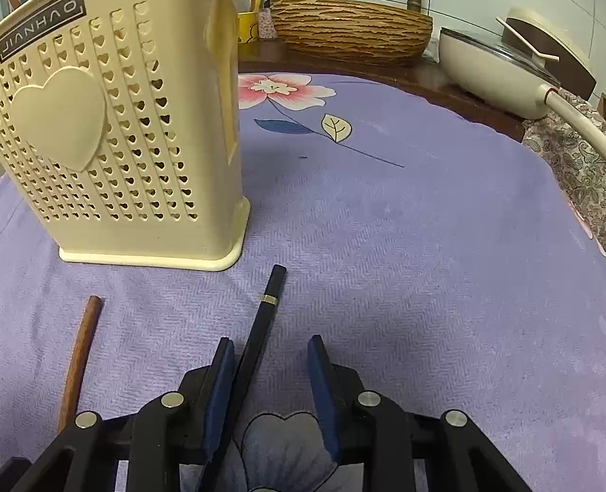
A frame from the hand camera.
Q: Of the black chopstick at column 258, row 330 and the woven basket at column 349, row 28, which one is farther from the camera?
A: woven basket
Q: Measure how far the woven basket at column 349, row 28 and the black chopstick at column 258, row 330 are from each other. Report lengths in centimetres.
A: 56.4
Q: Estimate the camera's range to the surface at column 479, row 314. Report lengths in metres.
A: 0.136
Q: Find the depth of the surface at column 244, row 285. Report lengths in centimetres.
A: 14.7
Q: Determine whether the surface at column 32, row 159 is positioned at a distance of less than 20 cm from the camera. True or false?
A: True.
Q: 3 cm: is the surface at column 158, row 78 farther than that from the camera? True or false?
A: True.
